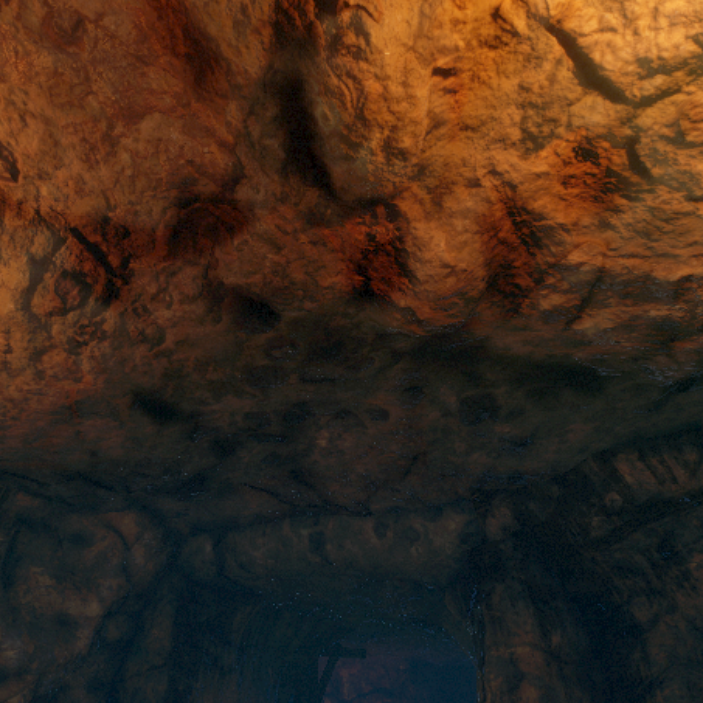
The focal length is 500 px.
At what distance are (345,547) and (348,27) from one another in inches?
322

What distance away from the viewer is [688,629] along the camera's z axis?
708 centimetres

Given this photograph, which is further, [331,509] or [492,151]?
[331,509]

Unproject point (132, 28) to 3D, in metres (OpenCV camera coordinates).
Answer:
(-1.45, -2.13, 3.09)

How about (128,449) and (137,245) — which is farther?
(128,449)

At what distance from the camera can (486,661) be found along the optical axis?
292 inches

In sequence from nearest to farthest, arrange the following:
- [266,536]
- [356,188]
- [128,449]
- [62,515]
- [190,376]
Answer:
[356,188], [190,376], [128,449], [62,515], [266,536]

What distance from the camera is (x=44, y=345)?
4799 millimetres

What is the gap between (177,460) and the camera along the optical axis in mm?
6906

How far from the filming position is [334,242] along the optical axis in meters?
3.96

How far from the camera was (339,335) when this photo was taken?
16.6 ft

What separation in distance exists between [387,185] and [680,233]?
2.21 metres

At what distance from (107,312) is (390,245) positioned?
111 inches

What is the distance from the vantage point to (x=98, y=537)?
8.24 meters

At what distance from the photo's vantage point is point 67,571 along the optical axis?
322 inches

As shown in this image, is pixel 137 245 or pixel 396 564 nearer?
pixel 137 245

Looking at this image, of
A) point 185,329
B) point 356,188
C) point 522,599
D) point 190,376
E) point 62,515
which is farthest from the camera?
point 62,515

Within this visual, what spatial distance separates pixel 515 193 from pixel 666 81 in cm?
108

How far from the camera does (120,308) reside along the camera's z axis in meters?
4.72

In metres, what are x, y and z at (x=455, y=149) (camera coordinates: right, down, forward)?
(0.72, -1.43, 3.50)

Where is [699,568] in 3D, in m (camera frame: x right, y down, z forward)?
(4.57, 2.86, 7.06)

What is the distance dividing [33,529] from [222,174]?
7541 millimetres

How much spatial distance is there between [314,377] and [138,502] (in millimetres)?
4544
